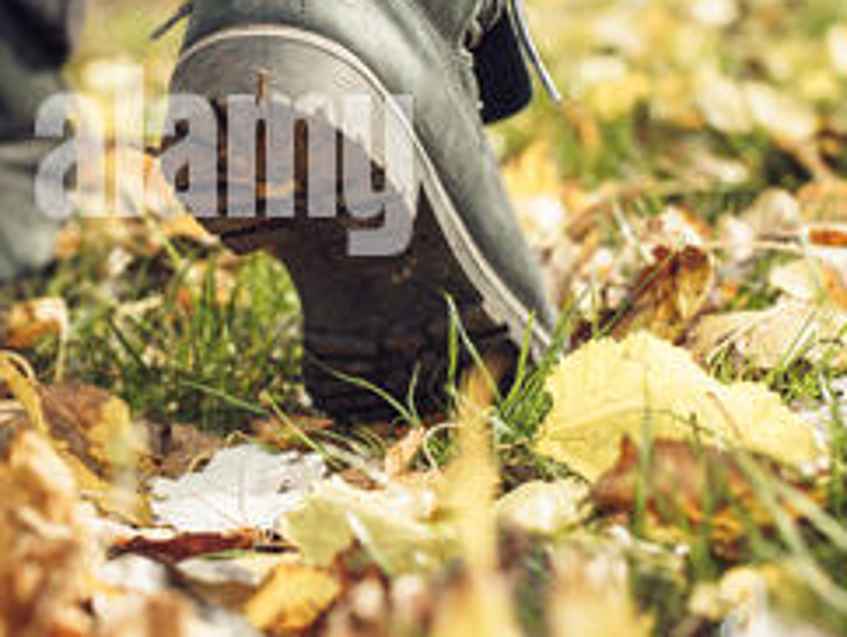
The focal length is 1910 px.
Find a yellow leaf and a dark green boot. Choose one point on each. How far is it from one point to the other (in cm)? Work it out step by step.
Yellow leaf: at (659, 407), depth ~ 61.8 cm
Dark green boot: at (362, 15), depth ~ 67.3 cm
Gap in the image plane ~ 16.1 cm
Depth gap = 67.3 - 61.8 = 5.5 cm
Straight-line distance = sqrt(gap in the image plane**2 + depth gap**2) = sqrt(16.1**2 + 5.5**2) = 17.0 cm
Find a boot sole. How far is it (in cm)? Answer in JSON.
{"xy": [316, 246], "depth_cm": 67.5}
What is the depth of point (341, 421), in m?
0.74
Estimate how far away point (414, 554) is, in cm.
58.5
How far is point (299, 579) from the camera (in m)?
0.58
